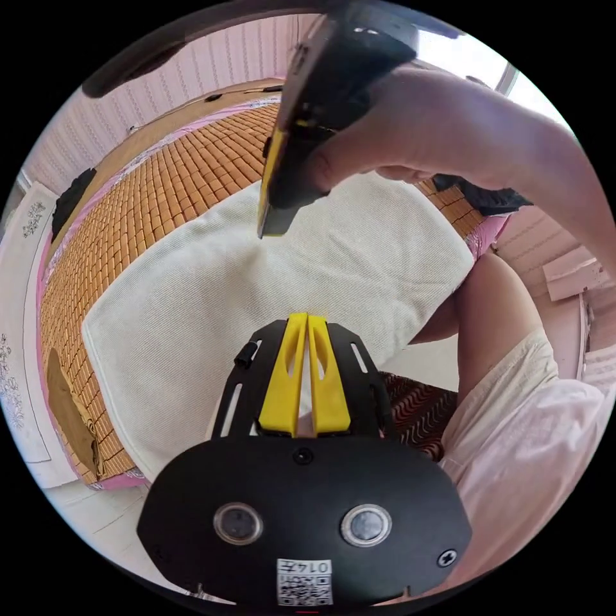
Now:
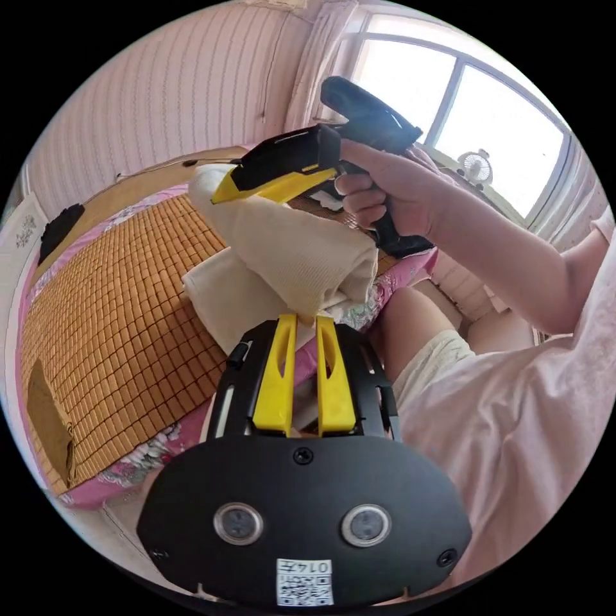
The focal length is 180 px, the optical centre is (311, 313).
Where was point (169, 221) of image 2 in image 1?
[188, 154]
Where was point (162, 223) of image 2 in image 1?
[179, 159]
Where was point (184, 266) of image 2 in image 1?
[206, 205]
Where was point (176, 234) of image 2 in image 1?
[196, 168]
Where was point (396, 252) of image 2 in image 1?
[483, 208]
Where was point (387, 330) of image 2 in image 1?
[469, 310]
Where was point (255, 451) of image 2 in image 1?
on the gripper
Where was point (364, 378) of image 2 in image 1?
on the gripper
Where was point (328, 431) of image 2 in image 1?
on the gripper
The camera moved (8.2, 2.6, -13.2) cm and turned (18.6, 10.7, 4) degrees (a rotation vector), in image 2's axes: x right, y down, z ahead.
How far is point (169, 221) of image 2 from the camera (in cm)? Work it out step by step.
In image 1: (188, 154)
Lens distortion: too large to triangulate
Estimated depth ~ 55.4 cm
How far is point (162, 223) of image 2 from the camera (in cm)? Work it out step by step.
In image 1: (179, 159)
Lens distortion: too large to triangulate
Estimated depth ~ 53.9 cm
